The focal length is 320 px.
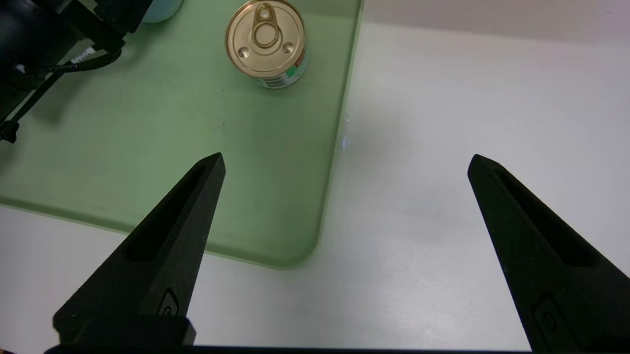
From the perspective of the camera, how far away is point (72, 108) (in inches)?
12.56

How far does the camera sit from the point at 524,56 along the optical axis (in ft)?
0.867

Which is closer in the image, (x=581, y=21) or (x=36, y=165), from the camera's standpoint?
(x=581, y=21)

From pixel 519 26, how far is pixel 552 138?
0.324 ft

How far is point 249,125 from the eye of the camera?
0.292 meters

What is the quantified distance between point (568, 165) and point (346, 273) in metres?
0.200

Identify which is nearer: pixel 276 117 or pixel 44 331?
pixel 276 117

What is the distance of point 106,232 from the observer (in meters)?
0.307

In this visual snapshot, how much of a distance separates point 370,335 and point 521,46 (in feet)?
0.896

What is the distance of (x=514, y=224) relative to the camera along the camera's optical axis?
0.089 m

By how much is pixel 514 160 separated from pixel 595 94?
8.2 centimetres

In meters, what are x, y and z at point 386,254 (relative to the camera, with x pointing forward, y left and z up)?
(0.269, -0.058, -0.064)

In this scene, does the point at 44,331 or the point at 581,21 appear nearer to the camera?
the point at 581,21

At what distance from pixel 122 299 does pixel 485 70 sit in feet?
0.974

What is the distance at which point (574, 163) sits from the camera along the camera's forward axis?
0.832 feet

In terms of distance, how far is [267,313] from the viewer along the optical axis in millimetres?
280

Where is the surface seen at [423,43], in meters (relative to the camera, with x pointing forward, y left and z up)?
(0.276, -0.092, 0.118)

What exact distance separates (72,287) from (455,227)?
14.28 inches

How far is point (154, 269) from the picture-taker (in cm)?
7.0

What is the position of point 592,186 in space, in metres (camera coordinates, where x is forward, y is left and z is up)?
(0.251, -0.218, -0.006)

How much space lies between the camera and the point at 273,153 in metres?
0.287
